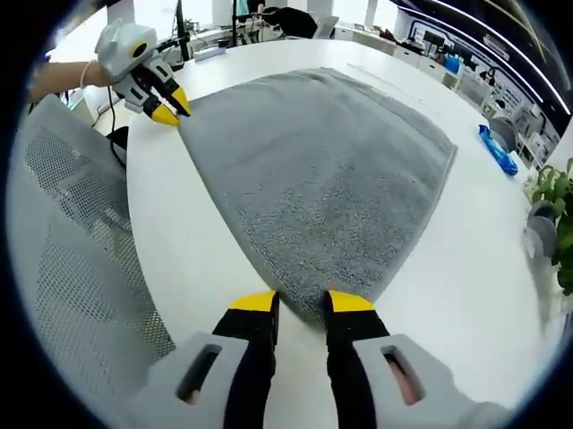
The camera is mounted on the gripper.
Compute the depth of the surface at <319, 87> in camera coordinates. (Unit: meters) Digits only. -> 0.289
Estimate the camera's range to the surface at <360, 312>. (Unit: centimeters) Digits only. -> 8.0
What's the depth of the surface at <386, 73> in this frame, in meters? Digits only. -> 0.419
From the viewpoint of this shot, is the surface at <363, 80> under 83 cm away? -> yes
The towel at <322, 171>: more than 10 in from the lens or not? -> no
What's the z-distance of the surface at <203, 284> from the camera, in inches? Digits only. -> 4.8
